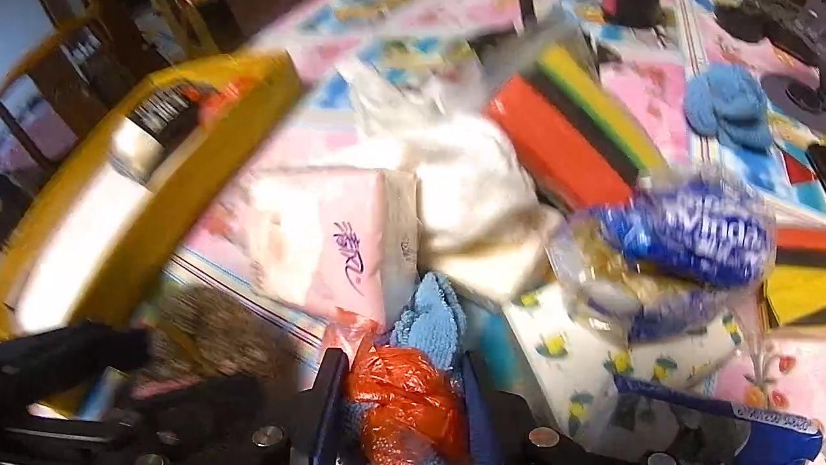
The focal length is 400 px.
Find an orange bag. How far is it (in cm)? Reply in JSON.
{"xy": [414, 418], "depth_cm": 9.9}
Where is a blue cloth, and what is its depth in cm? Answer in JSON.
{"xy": [727, 106], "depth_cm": 15.1}
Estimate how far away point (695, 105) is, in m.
0.170
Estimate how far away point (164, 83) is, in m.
0.383
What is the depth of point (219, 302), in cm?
14.9
